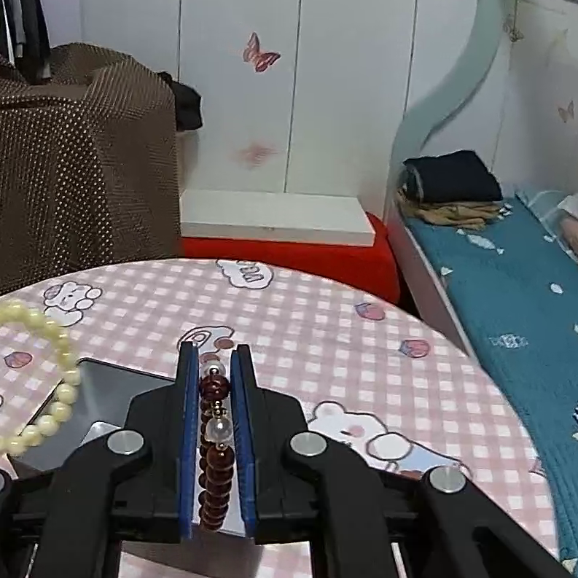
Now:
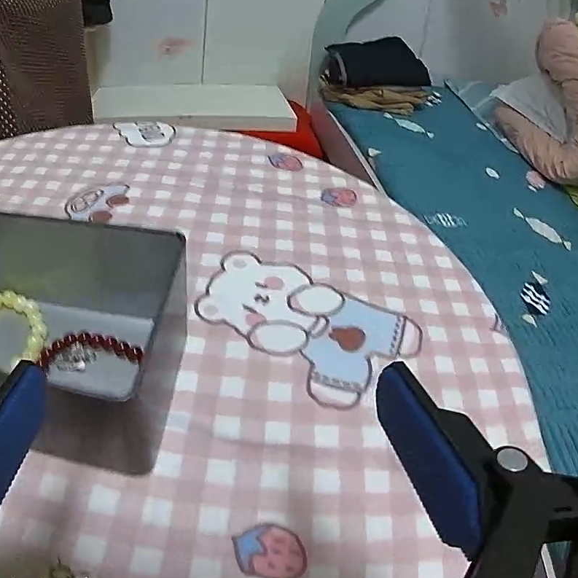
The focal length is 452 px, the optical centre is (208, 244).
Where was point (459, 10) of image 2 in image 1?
[530, 119]
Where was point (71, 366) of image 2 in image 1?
hidden
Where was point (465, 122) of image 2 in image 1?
[533, 234]
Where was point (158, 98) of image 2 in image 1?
[243, 206]
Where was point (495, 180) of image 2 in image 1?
[559, 296]
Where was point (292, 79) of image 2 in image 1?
[371, 190]
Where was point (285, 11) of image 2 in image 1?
[366, 123]
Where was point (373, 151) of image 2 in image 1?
[445, 270]
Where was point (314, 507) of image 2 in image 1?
out of view
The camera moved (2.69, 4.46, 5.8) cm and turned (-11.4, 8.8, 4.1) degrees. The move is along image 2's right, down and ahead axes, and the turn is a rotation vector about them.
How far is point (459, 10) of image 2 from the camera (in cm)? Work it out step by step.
Same point in image 1: (530, 119)
Lens distortion: too large to triangulate
Depth by eye: about 129.8 cm
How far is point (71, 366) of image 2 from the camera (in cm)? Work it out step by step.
Same point in image 1: hidden, so can't triangulate
Depth by eye: about 22.3 cm
